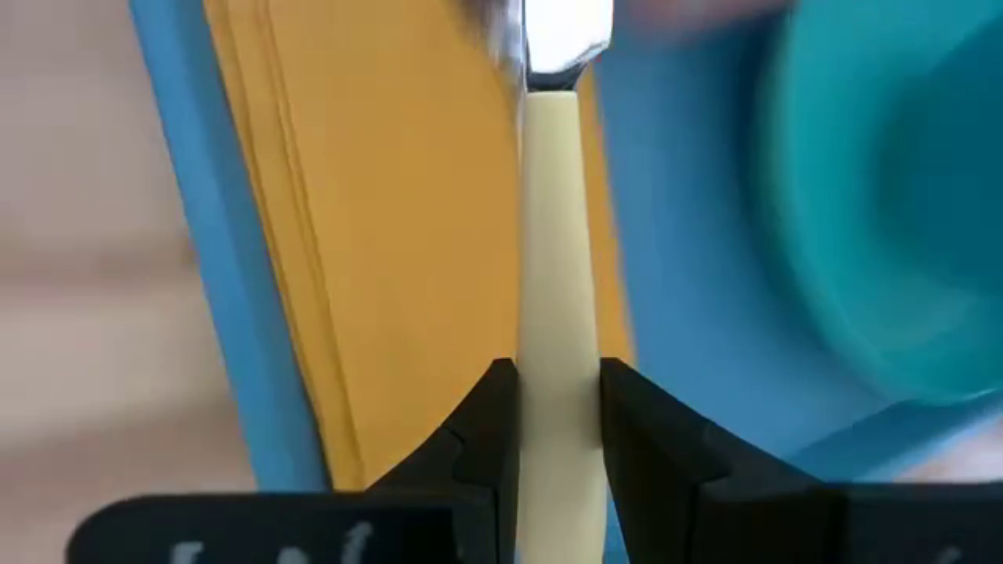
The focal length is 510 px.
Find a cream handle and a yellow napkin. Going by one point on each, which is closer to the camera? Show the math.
Cream handle: pixel (561, 470), depth ≈ 9.5 cm
Yellow napkin: pixel (367, 91), depth ≈ 15.1 cm
Depths: 9.5 < 15.1
Answer: cream handle
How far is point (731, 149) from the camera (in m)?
0.224
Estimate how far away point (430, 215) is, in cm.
16.1
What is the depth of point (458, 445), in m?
0.068
